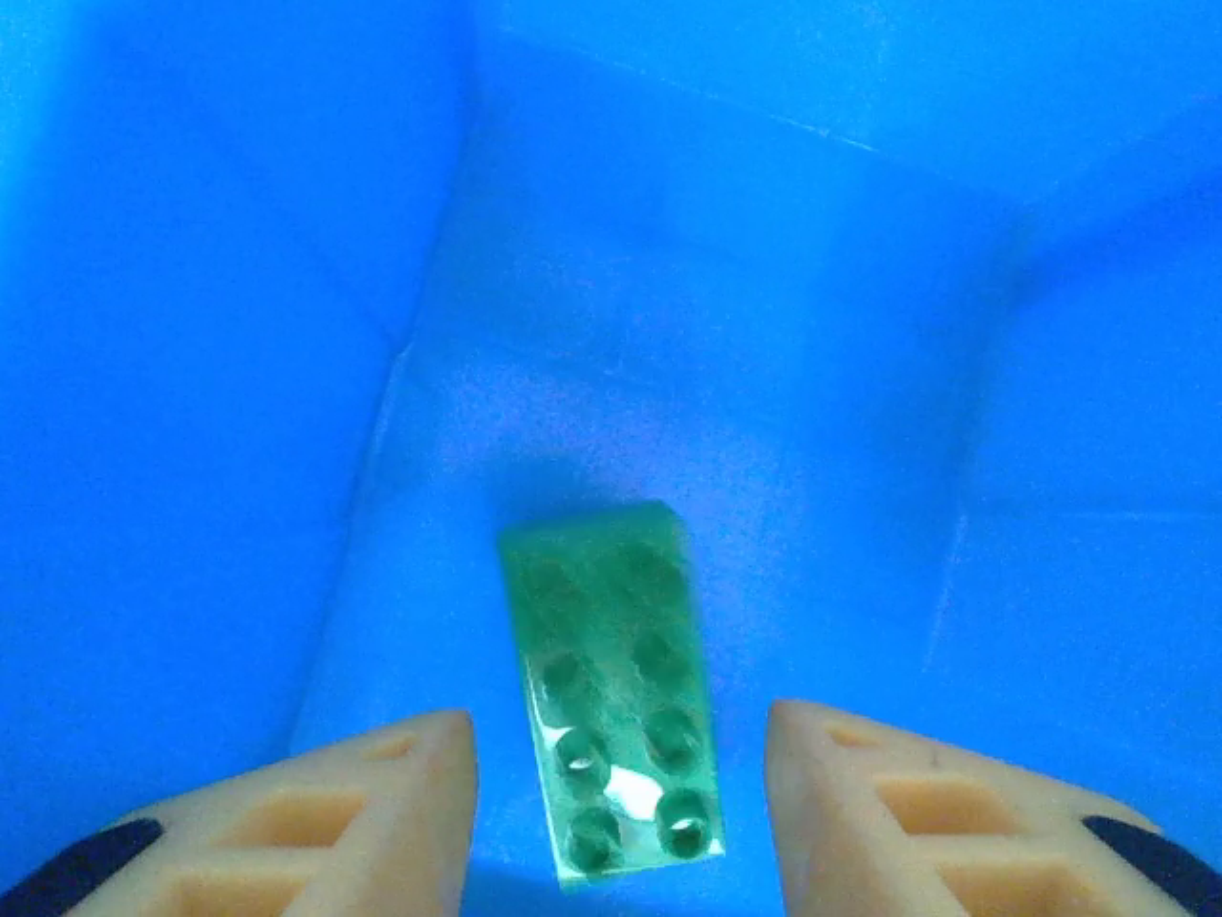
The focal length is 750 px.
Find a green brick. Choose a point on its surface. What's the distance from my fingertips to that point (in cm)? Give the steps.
Where the fingertips would meet: pixel (622, 741), depth ≈ 9.3 cm
Green brick: pixel (600, 587), depth ≈ 12.7 cm
Ahead = object depth − fingertip depth = 12.7 − 9.3 = 3.4 cm
Right of the fingertips ≈ -0.3 cm
Down from the fingertips ≈ -1.4 cm
Straight-line distance = √(ahead² + right² + down²) = √(3.4² + (-0.3)² + (-1.4)²) = 3.7 cm
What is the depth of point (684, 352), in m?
0.162
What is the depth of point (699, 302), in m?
0.163
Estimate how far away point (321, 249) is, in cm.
9.6
